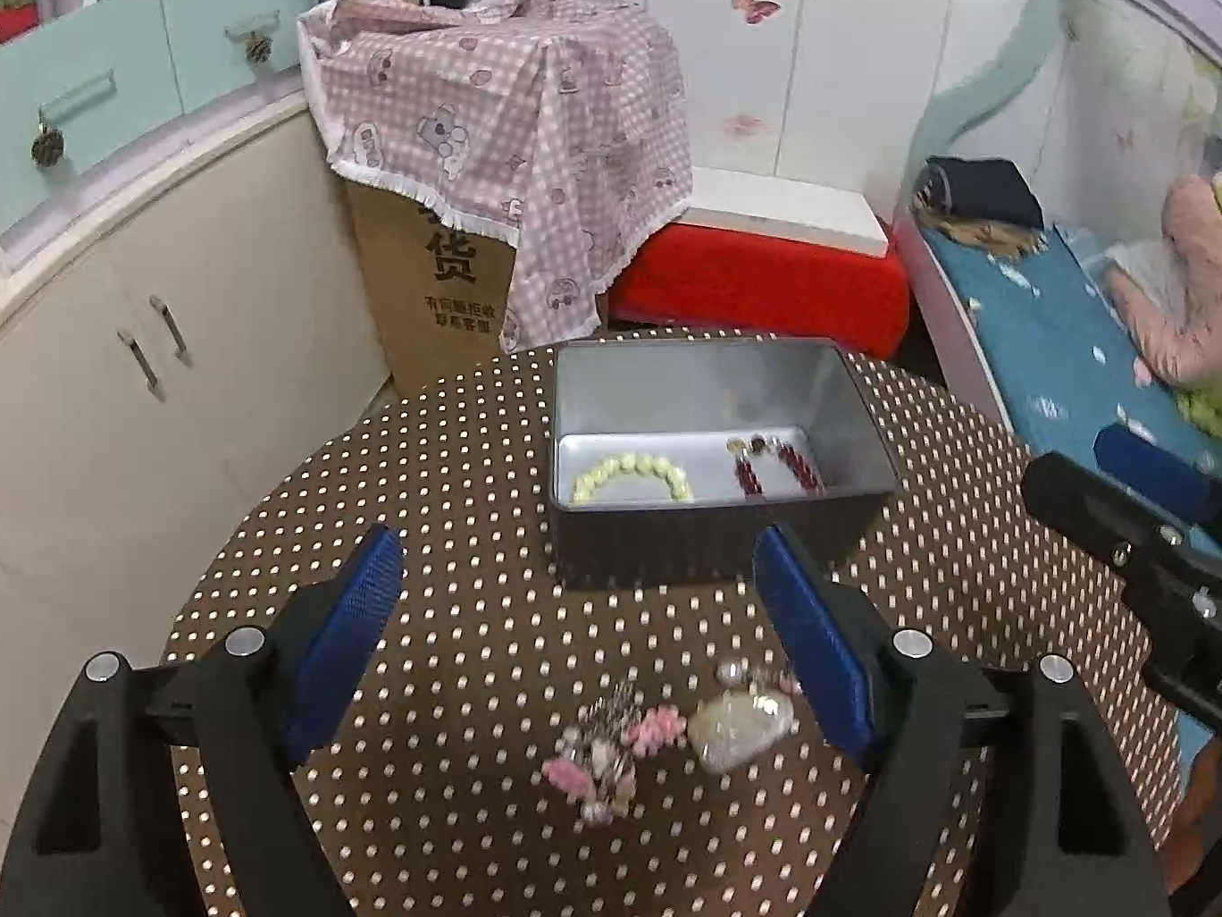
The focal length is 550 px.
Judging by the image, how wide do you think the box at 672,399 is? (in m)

about 0.113 m

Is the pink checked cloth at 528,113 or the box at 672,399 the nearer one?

the box

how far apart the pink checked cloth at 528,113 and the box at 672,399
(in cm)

about 60.5 cm

